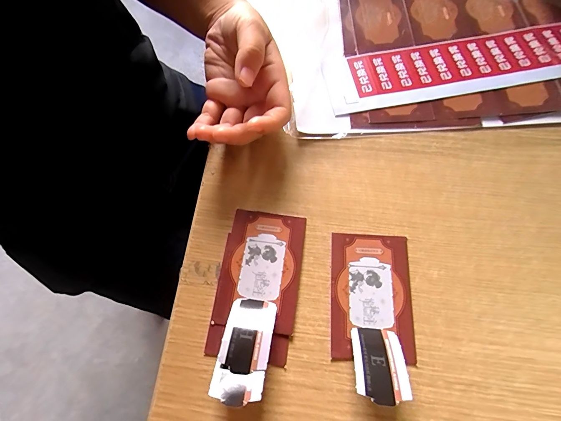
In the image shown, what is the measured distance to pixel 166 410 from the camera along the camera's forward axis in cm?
18.3

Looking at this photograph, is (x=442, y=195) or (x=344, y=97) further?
(x=344, y=97)

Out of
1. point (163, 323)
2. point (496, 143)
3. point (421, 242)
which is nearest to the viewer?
point (421, 242)

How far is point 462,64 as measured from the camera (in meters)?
0.270

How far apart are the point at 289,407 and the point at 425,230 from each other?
0.496 feet

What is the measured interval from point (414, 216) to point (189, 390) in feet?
0.640

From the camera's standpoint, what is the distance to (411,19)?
11.75 inches

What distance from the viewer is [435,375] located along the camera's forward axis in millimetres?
184

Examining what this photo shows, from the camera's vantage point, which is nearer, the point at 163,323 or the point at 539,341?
the point at 539,341

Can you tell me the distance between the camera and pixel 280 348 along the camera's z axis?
0.629ft

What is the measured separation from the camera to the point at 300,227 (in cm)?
22.3

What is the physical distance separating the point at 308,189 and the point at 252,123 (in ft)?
0.221

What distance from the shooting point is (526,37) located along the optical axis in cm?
28.6

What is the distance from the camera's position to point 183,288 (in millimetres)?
211

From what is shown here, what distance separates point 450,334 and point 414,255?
0.054 m

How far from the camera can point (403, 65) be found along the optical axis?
27.1 centimetres

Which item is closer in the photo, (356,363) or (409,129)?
(356,363)

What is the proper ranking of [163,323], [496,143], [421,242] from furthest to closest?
[163,323] → [496,143] → [421,242]

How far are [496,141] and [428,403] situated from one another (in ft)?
0.665

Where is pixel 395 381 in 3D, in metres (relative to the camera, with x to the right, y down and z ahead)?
(0.064, 0.095, 0.164)

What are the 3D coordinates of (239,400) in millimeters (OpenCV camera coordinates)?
(-22, 104, 162)

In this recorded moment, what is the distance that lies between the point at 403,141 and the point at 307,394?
0.202 meters

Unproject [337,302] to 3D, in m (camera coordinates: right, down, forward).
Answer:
(0.039, 0.063, 0.202)
